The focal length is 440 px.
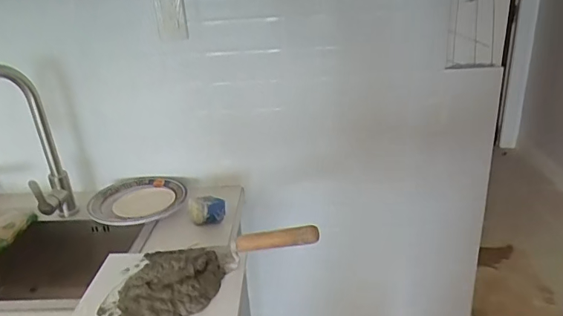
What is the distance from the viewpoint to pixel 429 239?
1461 millimetres

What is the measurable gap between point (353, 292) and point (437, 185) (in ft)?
1.66

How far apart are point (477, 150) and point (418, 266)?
1.563 feet

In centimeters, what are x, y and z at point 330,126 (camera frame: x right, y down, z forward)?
(14.2, -9.1, 127.4)

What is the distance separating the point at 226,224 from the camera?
1.08 m

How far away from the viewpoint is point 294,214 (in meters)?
1.41

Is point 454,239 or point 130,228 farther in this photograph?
point 454,239

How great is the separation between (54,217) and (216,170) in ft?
1.50

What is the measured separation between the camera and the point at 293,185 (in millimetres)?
1342

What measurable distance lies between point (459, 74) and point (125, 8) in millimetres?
879

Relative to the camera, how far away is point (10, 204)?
1.24 m

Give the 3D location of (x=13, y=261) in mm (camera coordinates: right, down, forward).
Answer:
(-730, 283, 1210)

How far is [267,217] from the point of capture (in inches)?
56.49

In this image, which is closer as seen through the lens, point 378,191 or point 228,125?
point 228,125

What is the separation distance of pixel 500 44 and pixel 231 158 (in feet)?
2.65

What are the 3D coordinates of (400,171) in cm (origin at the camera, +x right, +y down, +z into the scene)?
(34.4, 4.0, 127.8)

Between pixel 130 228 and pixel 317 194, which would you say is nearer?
pixel 130 228

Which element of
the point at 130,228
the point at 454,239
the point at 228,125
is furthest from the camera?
the point at 454,239

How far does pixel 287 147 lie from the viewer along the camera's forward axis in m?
1.24

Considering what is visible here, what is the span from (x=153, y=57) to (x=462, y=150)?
88.8 centimetres

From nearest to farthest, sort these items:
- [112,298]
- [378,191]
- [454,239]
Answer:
1. [112,298]
2. [378,191]
3. [454,239]

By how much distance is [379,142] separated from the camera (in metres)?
1.19

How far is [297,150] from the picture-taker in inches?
48.80
